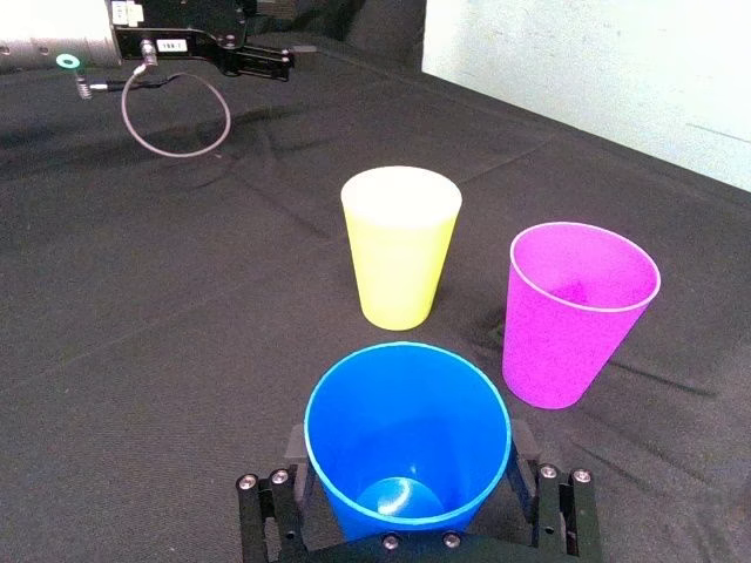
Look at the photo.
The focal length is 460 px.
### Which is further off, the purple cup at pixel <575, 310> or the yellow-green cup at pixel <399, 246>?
the yellow-green cup

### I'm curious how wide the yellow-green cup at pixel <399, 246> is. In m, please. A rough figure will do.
0.06 m

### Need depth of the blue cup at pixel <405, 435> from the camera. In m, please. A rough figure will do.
0.19 m

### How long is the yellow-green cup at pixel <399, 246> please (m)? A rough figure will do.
0.09 m

